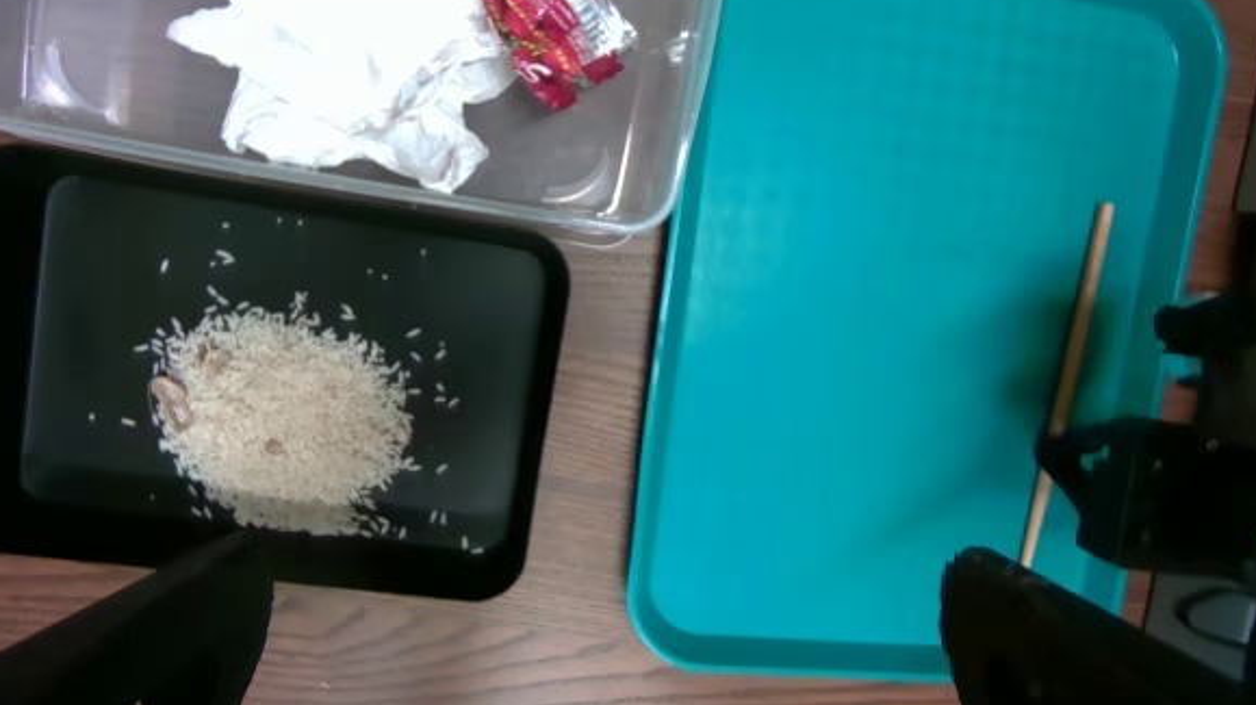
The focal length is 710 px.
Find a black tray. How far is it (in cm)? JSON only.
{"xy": [1, 215], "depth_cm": 32.5}
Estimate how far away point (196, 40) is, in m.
0.33
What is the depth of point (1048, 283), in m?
0.41
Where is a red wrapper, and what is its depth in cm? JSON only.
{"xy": [543, 11], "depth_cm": 33.7}
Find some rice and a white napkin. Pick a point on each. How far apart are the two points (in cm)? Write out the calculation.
Rice: at (270, 411), depth ≈ 36.6 cm
White napkin: at (348, 63), depth ≈ 33.2 cm
Difference across the image ≈ 17.7 cm
Depth difference = 36.6 - 33.2 = 3.4 cm
Straight-line distance = sqrt(difference across the image^2 + depth difference^2) = sqrt(17.7^2 + 3.4^2) = 18.0 cm
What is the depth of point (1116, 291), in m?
0.42
